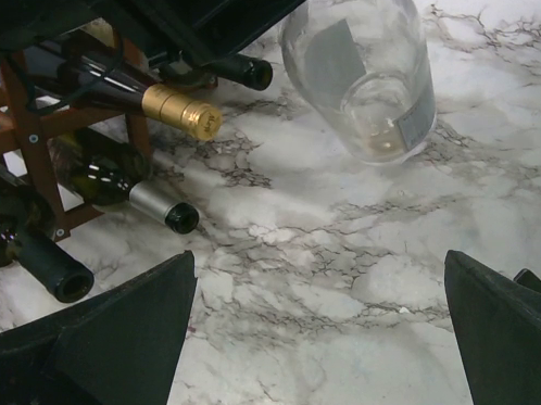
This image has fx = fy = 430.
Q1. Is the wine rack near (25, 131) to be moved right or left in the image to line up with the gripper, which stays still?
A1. Right

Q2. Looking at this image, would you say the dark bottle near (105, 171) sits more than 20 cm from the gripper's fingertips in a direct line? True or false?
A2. True

